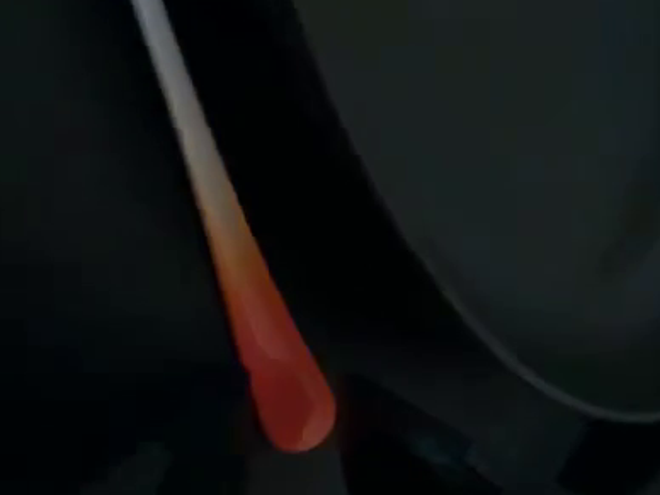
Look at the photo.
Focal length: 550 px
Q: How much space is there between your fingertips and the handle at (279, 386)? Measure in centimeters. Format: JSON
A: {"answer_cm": 0.5}
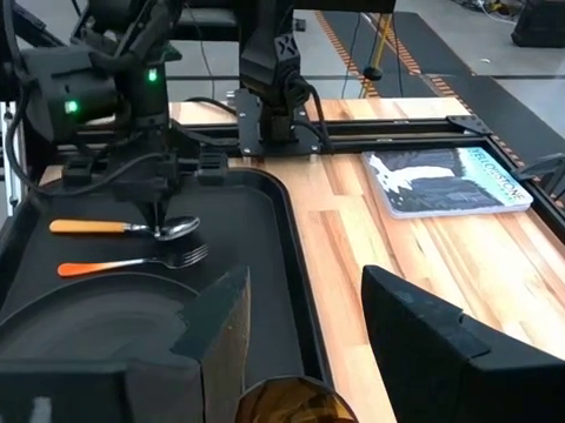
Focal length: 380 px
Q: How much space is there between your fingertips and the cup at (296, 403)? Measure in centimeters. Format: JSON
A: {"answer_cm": 19.9}
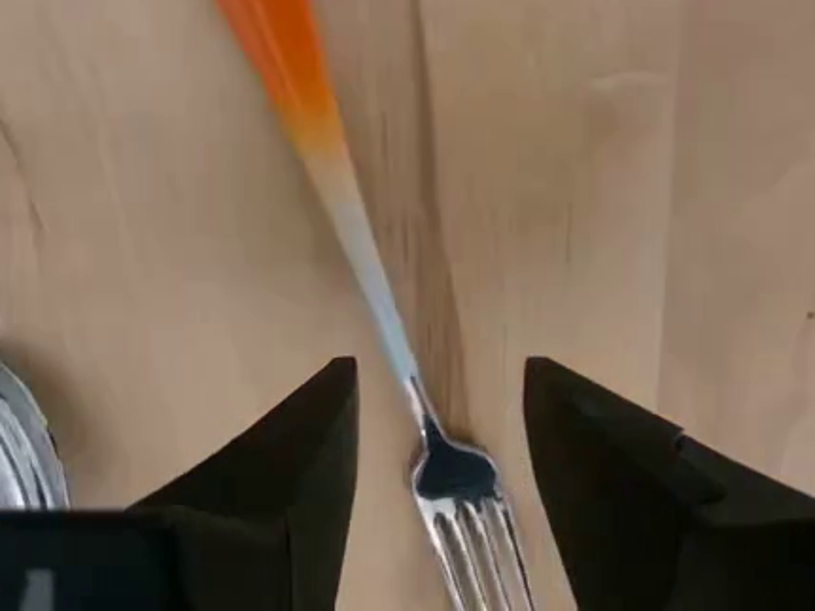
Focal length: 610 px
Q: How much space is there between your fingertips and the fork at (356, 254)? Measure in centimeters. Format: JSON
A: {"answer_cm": 2.9}
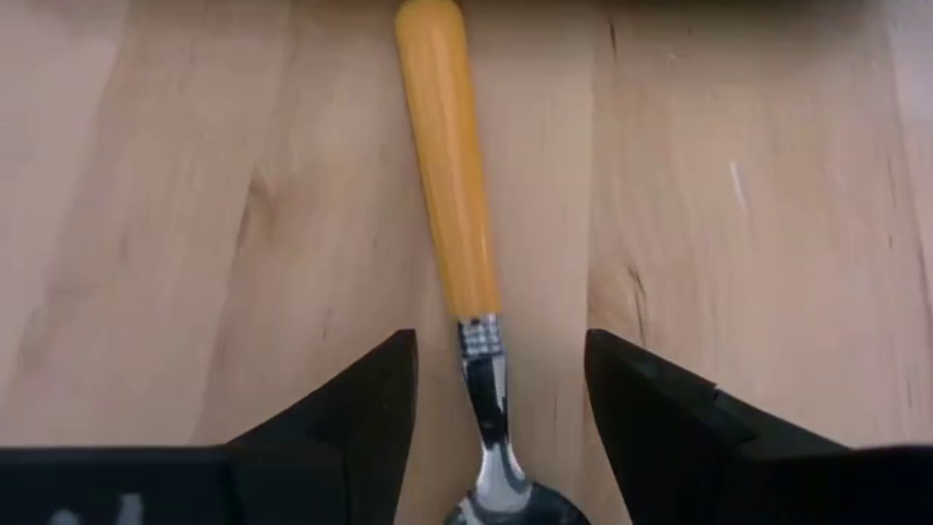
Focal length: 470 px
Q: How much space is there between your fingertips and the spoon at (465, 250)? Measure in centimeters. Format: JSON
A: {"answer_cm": 2.4}
